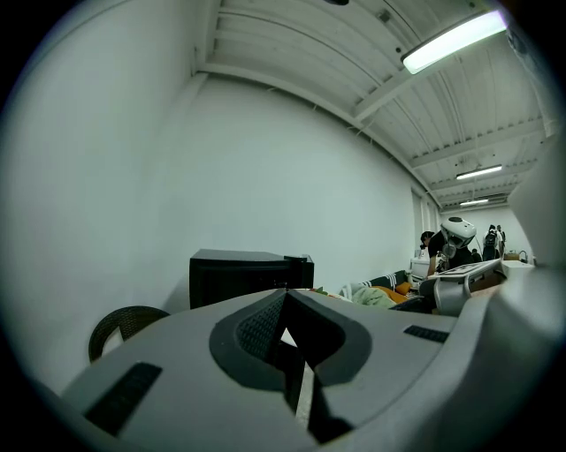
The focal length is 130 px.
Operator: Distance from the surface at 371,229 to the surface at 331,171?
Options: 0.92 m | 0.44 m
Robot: 0.92 m
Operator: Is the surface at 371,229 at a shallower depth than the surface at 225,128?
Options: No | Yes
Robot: No
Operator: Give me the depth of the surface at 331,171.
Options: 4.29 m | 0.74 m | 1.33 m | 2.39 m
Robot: 1.33 m
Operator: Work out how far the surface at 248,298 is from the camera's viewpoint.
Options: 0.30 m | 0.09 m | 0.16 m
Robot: 0.09 m
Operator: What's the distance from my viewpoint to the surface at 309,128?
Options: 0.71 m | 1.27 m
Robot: 1.27 m
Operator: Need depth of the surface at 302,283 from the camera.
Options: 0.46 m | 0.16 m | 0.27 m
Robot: 0.46 m
